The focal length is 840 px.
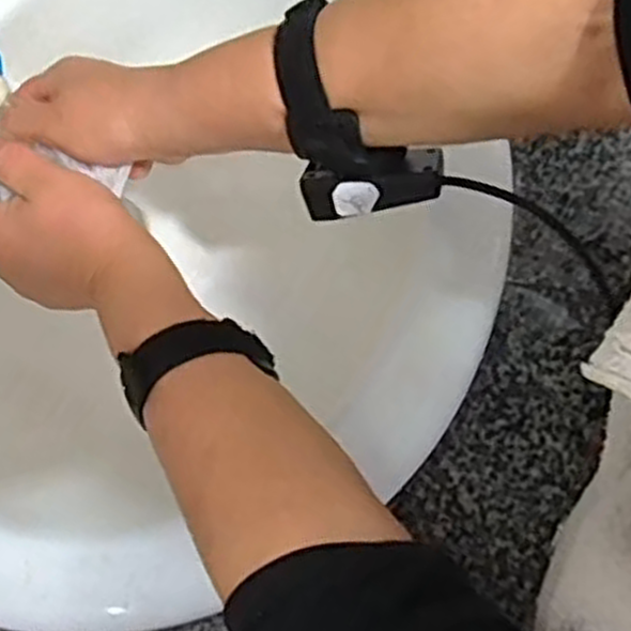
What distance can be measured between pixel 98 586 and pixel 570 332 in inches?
11.87

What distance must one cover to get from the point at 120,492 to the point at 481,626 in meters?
0.256

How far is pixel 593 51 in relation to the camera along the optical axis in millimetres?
324

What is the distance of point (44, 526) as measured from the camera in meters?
0.443

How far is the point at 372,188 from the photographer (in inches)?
17.04

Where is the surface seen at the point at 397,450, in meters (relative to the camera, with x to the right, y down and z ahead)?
(0.042, 0.073, 0.479)

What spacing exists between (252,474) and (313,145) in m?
0.157

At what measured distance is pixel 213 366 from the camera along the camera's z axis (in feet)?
1.209

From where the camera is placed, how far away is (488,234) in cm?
50.6

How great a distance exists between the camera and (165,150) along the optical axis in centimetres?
42.9

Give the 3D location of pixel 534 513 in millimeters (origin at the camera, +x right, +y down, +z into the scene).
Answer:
(116, 107, 497)

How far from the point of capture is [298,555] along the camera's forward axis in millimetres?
310

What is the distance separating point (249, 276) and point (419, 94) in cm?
25.2

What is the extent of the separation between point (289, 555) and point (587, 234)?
1.029 ft

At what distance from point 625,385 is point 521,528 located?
24.8cm

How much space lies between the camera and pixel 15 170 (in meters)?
0.418

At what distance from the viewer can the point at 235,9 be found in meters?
0.559

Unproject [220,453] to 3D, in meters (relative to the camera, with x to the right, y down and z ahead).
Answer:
(-0.039, 0.055, 0.340)
